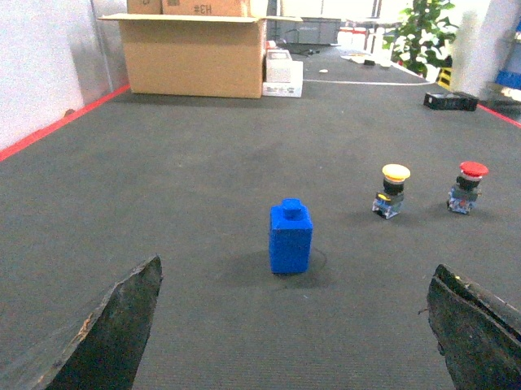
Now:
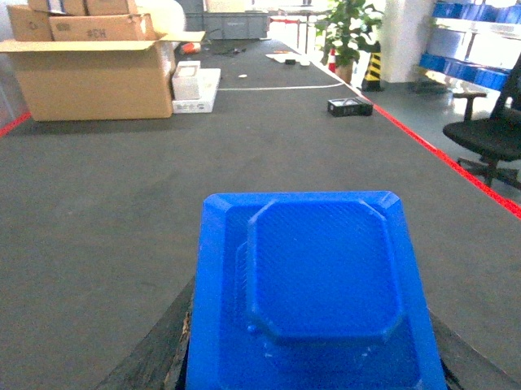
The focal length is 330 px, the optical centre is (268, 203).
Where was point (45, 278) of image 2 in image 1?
[167, 217]
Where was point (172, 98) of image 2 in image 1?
[264, 80]
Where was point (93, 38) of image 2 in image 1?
[199, 13]
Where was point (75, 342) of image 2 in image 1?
[211, 277]
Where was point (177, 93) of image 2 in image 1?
[269, 74]
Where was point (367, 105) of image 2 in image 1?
[472, 99]
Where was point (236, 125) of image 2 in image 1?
[329, 109]
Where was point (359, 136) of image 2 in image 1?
[467, 128]
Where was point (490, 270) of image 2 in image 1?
out of view
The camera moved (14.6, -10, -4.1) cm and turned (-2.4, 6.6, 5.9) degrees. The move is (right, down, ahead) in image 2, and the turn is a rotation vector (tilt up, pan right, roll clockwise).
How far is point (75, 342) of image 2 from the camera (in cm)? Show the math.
Same point in image 1: (211, 277)
Lens distortion: small
With the camera's turn undone = (211, 277) rotated by (2.4, -6.6, -5.9) degrees = (179, 272)
Parallax in x = 179 − 75 = 104 px
Pixels from centre = 179 − 268 = -89 px
Depth = (focal length × move right − pixels from centre × move ahead) / parallax = (330 × 14.6 − (-89) × (-4.1)) / 104 = (4818 − 364.9) / 104 = 4453.1 / 104 = 42.8 cm
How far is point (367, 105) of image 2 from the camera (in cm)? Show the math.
Same point in image 1: (472, 99)
Lens distortion: small
With the camera's turn undone = (472, 99) rotated by (2.4, -6.6, -5.9) degrees = (414, 73)
Parallax in x = 414 − 367 = 47 px
Pixels from centre = 414 − 268 = 146 px
Depth = (focal length × move right − pixels from centre × move ahead) / parallax = (330 × 14.6 − 146 × (-4.1)) / 47 = (4818 − (-598.6)) / 47 = 5416.6 / 47 = 115.2 cm
